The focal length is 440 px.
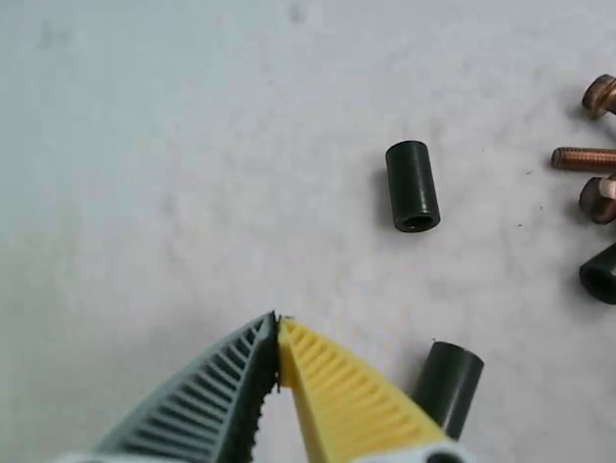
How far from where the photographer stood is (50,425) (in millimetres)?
155

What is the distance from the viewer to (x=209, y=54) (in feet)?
0.75

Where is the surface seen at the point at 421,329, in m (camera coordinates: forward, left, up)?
(0.164, -0.042, -0.036)

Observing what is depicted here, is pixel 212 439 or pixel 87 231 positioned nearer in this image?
pixel 212 439

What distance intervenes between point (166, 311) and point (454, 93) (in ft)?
0.53

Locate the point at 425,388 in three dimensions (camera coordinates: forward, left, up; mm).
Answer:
(146, -39, -52)

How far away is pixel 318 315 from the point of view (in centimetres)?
16.7

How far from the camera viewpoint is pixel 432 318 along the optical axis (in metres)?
0.17

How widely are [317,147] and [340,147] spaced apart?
11 mm

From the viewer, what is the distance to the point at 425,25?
230 mm

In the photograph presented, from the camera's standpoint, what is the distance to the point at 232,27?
23.7 centimetres

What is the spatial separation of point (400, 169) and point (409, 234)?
2.6 centimetres

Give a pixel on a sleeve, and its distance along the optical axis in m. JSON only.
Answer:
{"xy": [413, 186], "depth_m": 0.173}

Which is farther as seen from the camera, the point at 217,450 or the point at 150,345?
the point at 150,345

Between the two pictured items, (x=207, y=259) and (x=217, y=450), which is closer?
(x=217, y=450)

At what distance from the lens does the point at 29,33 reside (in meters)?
0.25

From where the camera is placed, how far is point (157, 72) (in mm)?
225
